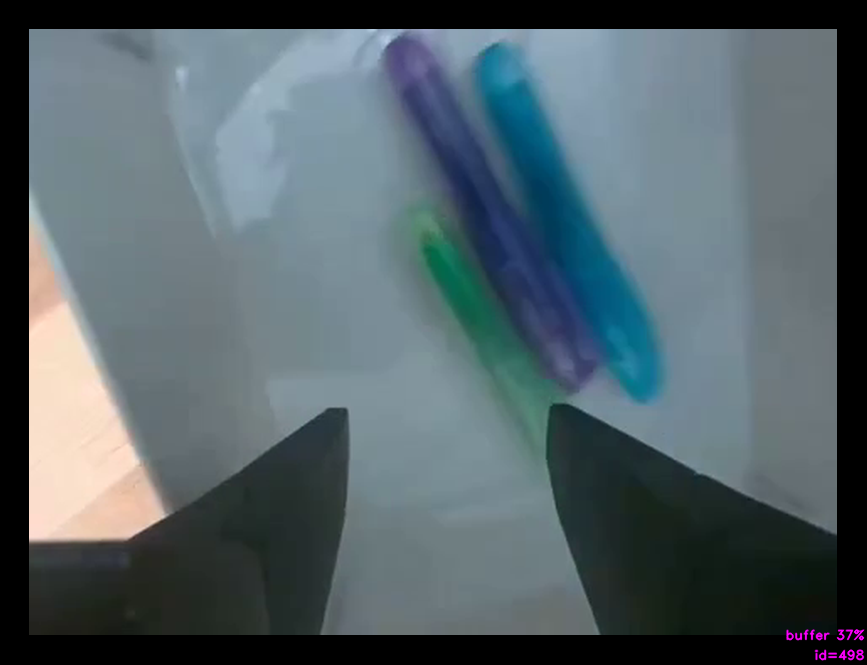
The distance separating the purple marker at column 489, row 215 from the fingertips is 47 millimetres.
